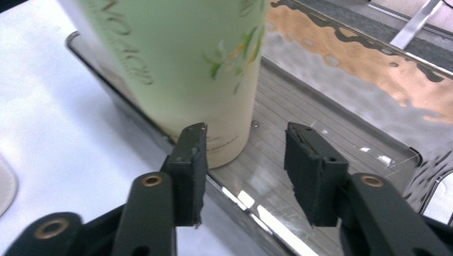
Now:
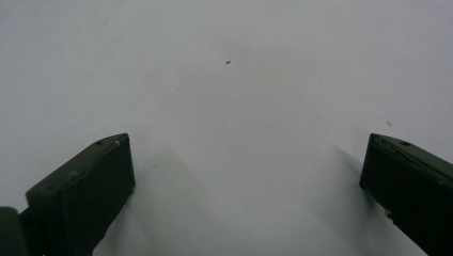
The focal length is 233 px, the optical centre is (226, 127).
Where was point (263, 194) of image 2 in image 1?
out of view
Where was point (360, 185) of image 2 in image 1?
on the gripper
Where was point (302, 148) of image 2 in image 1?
out of view
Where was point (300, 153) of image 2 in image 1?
out of view
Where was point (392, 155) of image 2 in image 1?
on the gripper
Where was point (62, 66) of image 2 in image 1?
out of view
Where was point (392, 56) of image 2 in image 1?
out of view
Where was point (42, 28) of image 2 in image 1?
out of view
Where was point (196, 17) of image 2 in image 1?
out of view
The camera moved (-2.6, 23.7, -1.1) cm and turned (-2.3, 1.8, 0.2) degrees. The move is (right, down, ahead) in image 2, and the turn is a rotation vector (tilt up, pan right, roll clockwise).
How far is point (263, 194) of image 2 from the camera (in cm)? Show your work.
In image 1: out of view, so can't triangulate
Depth ≈ 9.4 cm
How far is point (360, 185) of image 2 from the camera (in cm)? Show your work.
In image 1: it moves with the camera, so can't triangulate
Depth ≈ 9.6 cm
